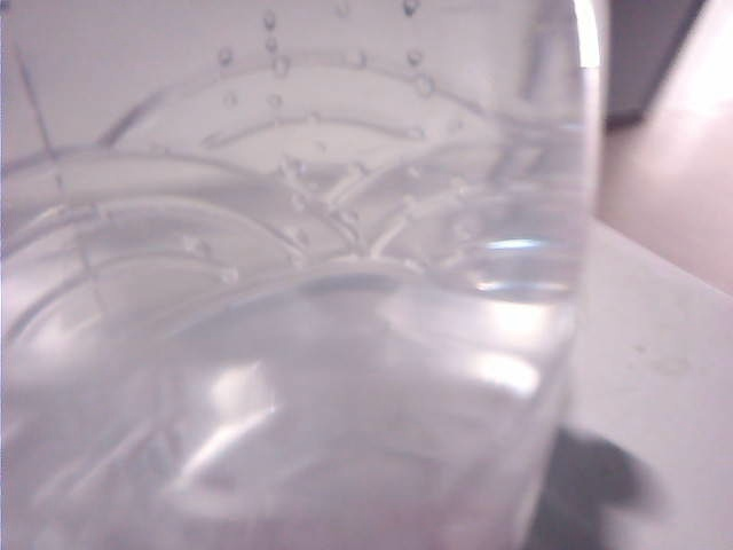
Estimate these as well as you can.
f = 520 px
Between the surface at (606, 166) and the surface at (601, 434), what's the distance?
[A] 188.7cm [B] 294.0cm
[A]
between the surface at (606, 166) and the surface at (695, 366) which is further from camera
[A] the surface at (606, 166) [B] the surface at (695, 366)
[A]
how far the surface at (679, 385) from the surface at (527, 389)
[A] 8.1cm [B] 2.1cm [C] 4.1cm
[A]
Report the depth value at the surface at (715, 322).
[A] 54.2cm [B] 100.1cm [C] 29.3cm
[C]
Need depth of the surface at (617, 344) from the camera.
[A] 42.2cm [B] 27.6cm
[B]
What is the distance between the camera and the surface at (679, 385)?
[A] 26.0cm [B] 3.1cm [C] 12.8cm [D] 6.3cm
[A]
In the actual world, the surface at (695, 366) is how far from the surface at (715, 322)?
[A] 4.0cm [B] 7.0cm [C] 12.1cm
[A]
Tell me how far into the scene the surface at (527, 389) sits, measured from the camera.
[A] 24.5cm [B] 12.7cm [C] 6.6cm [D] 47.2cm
[A]
